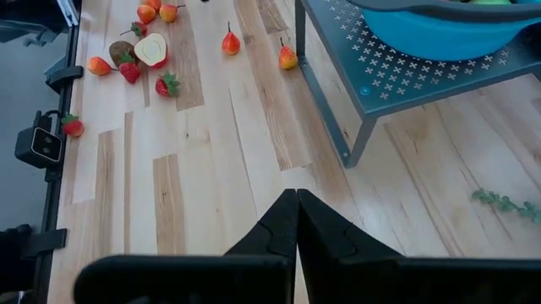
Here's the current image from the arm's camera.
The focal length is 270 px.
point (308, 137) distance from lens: 39.0 cm
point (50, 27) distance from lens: 57.6 cm
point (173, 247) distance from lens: 34.3 cm
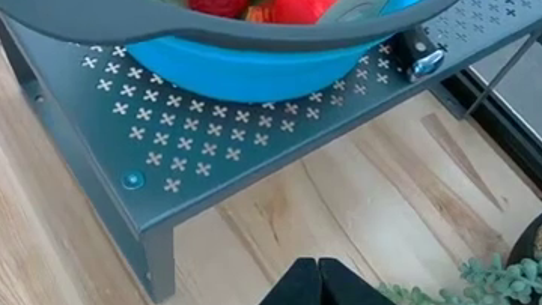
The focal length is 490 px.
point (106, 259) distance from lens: 33.1 cm
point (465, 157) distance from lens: 42.4 cm
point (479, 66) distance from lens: 44.3 cm
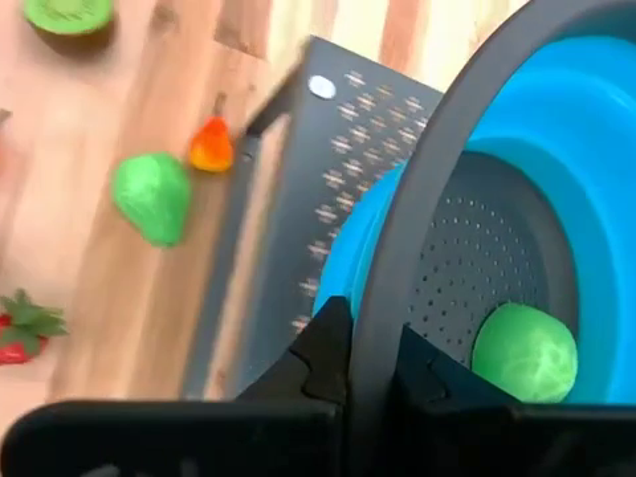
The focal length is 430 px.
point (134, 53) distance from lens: 29.2 cm
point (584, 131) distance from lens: 15.9 cm
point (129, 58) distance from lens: 29.1 cm
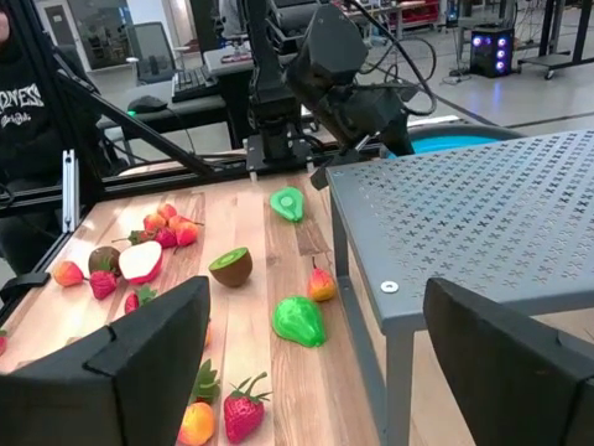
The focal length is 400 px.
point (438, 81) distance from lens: 483.8 cm
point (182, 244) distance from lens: 56.7 cm
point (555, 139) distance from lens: 38.7 cm
